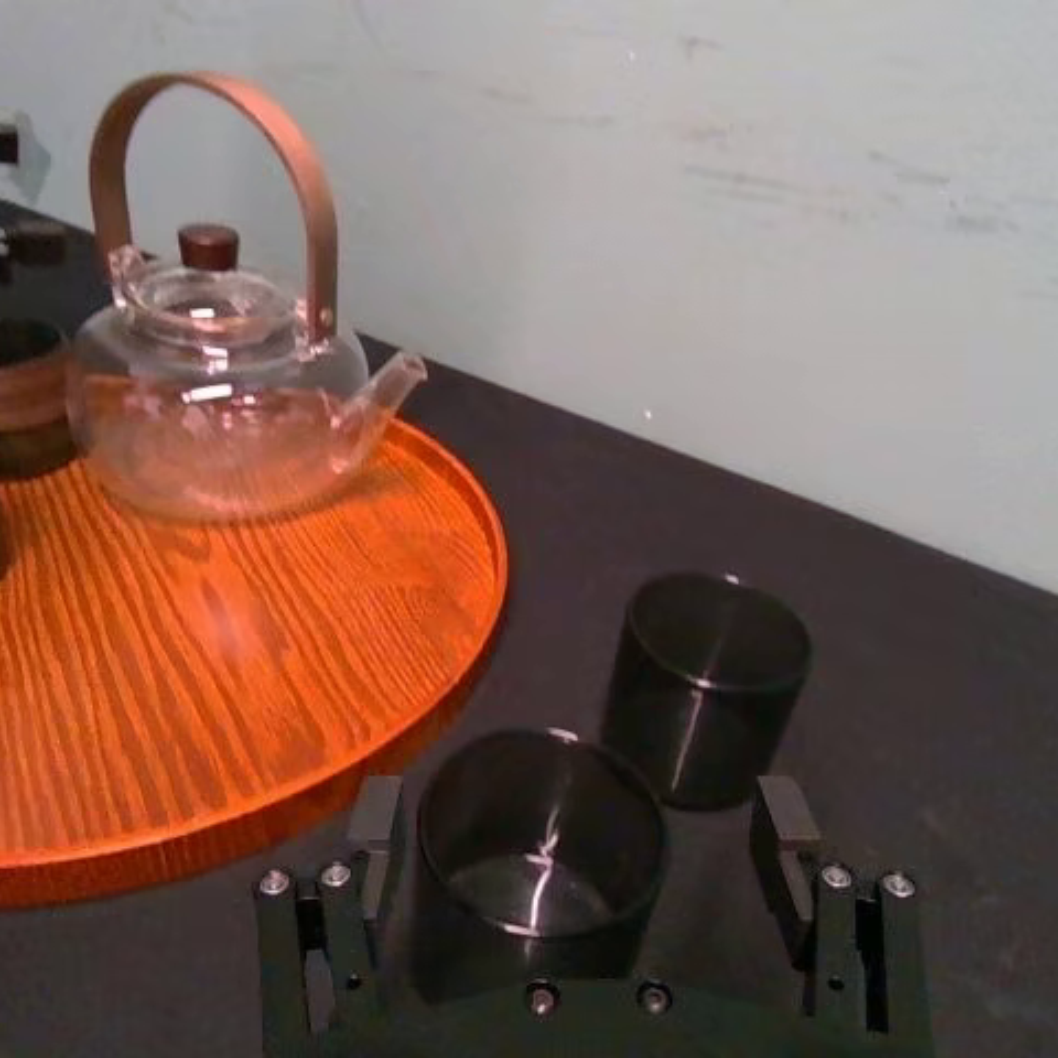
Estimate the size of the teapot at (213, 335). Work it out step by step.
Real span ≈ 18.9 cm
Opposite edges: (101, 117), (301, 505)
Span in the image = √((301 − 101)² + (505 − 117)²) = 437 px
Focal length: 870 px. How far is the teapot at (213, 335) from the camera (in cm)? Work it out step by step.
Distance = focal length × real span / span in the image = 870 × 18.9 / 437 = 37.6 cm
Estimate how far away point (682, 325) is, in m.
0.523
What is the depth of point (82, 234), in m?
0.764
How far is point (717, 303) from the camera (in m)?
0.505
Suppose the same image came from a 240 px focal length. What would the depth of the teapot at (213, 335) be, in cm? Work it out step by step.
Distance = focal length × real span / span in the image = 240 × 18.9 / 437 = 10.4 cm
